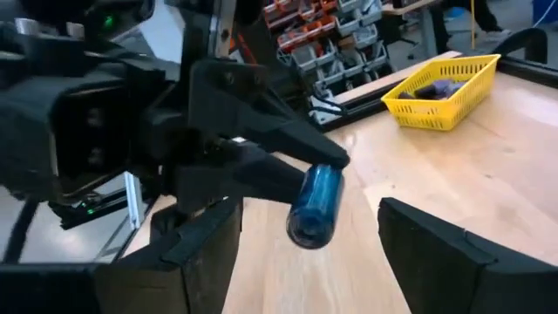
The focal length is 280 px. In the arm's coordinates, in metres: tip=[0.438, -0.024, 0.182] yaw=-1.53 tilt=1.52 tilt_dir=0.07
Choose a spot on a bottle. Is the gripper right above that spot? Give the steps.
Bottle: at (313, 204)
Going straight down, the gripper lands at: (307, 205)
Offset right in the image ≈ 0.003 m
Offset up in the image ≈ -0.004 m
Image right, in the arm's axes = (cos(yaw), sin(yaw)) = (cos(-1.53), sin(-1.53)) = (0.041, -0.999)
Image up, in the arm's axes = (-sin(yaw), cos(yaw)) = (0.999, 0.041)
Move = offset right × image right + offset up × image up = 0.003 × (0.041, -0.999) + (-0.004) × (0.999, 0.041) = (-0.004, -0.003) m
Target = tip + move = (0.438, -0.024) + (-0.004, -0.003) = (0.434, -0.027) m
Distance to move = √((-0.004)² + (-0.003)²) = 0.005 m
Lined up (within 0.02 m)? 0.005 < 0.02, so yes
